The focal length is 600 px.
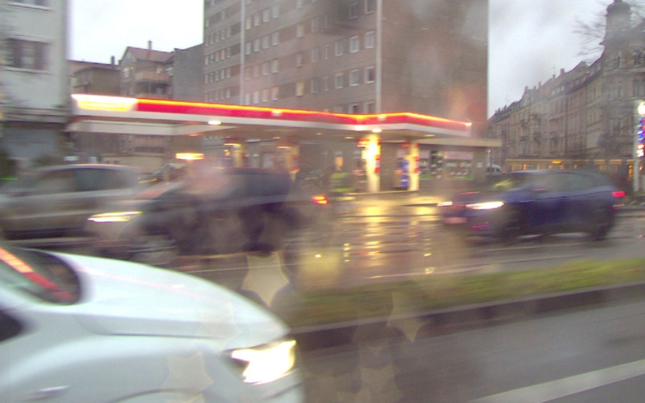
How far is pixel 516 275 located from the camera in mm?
7039

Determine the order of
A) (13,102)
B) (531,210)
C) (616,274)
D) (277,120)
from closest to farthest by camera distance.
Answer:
(616,274) → (531,210) → (13,102) → (277,120)

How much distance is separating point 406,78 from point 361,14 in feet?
148

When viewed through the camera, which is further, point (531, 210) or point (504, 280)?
point (531, 210)

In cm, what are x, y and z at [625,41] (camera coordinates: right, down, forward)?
(3676, -1873, 7169)

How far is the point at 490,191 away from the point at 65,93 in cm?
2136

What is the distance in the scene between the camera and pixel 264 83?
63385 mm

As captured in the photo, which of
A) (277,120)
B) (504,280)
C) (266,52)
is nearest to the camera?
(504,280)

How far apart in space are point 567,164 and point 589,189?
24759mm

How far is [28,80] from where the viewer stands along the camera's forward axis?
26.3m

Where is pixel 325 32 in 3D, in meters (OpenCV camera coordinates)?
(0.03, -1.55, 5.60)

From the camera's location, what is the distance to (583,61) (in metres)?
38.1

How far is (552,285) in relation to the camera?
6899 millimetres

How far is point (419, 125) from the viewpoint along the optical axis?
33911mm

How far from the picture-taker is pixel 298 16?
5.58m

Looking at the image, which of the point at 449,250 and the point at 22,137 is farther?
the point at 22,137

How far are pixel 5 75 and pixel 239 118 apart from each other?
1059 centimetres

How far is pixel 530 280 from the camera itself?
687 cm

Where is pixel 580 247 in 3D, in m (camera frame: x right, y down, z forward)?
(3.39, 0.58, 7.95)

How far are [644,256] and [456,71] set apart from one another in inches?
1806

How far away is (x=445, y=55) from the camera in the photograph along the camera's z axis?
51408 mm

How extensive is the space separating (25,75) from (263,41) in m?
40.3

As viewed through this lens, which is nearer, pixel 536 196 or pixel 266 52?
pixel 536 196
